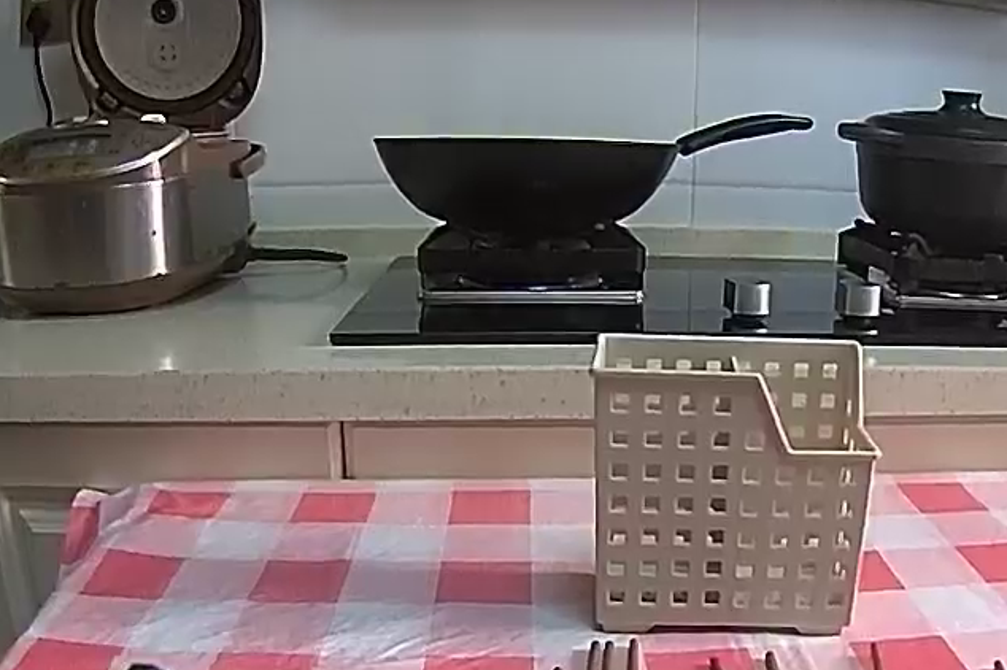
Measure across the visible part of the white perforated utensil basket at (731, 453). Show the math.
Physical size ≈ 14.2 cm
Edge pixels: (597, 482), (870, 484)
Size in pixels = √((870 - 597)² + (484 - 482)²) = 273 px
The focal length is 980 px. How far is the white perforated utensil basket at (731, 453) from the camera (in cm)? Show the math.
Distance from the camera = focal length × physical size / size in pixels = 980 × 14.2 / 273 = 51.0 cm
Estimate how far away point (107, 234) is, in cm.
85.8
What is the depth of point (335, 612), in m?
0.537
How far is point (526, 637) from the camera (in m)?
0.520
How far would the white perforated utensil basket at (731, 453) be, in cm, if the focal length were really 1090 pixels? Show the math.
Distance from the camera = focal length × physical size / size in pixels = 1090 × 14.2 / 273 = 56.7 cm
